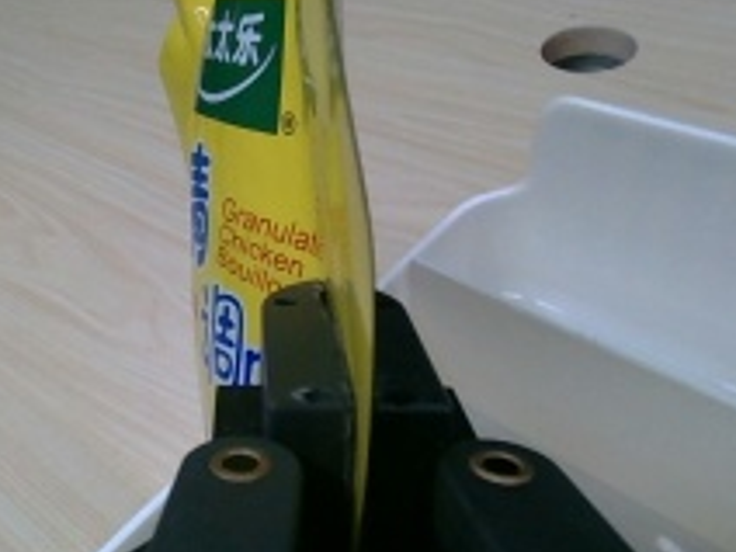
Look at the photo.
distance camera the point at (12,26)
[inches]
22.6

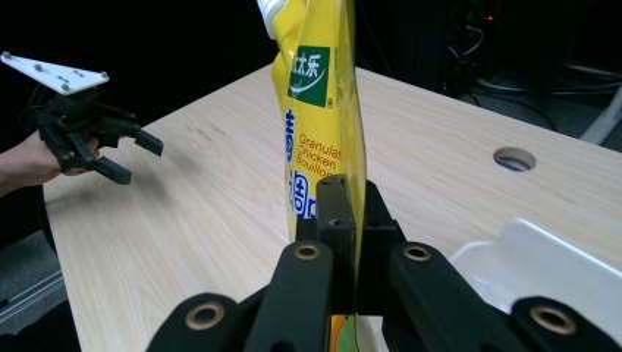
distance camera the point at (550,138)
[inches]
16.8

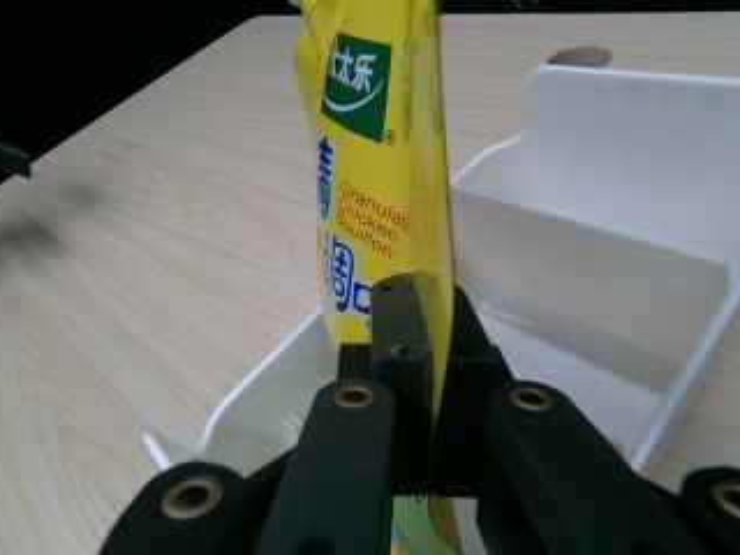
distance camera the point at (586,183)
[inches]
10.1

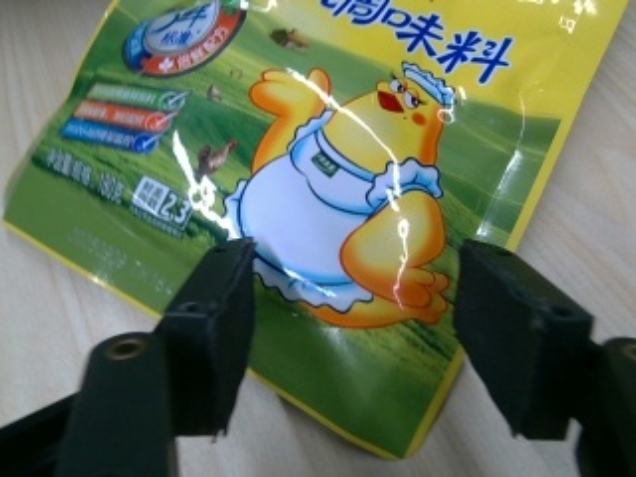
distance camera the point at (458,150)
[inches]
4.7

